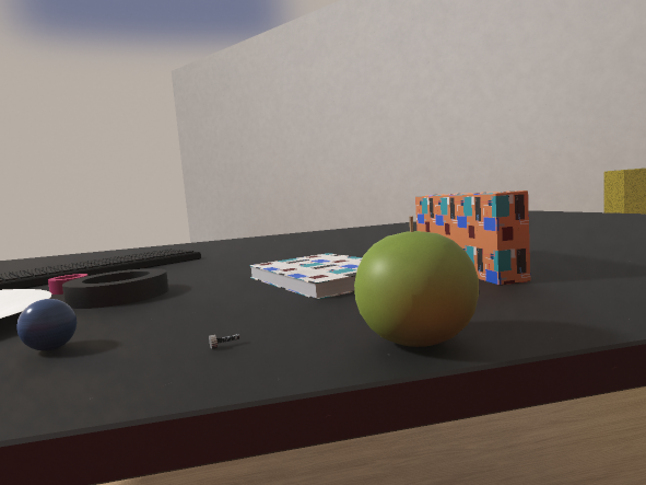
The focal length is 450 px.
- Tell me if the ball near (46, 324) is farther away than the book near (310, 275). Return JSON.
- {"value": false}
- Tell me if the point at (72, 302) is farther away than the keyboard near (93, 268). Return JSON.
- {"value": false}
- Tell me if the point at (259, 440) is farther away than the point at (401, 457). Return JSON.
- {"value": false}
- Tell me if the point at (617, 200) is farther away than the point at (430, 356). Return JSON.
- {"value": true}
